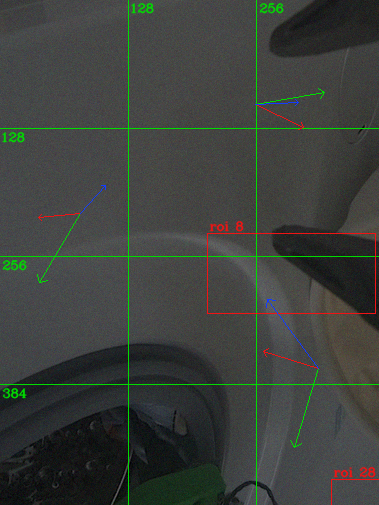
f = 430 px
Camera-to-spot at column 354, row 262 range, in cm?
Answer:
I'd say 8.2 cm.
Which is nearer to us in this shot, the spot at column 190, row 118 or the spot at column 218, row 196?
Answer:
Closer: the spot at column 190, row 118
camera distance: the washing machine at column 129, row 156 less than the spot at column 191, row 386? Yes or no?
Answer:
Yes.
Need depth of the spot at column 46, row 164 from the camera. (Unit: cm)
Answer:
Maybe 14.5 cm.
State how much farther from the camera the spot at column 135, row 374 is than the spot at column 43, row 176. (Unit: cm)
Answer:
The spot at column 135, row 374 sits 11.3 cm further back.
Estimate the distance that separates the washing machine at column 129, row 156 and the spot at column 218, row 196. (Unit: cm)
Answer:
Close to 7.0 cm.
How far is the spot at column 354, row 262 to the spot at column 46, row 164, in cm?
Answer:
Somewhere around 10.7 cm.
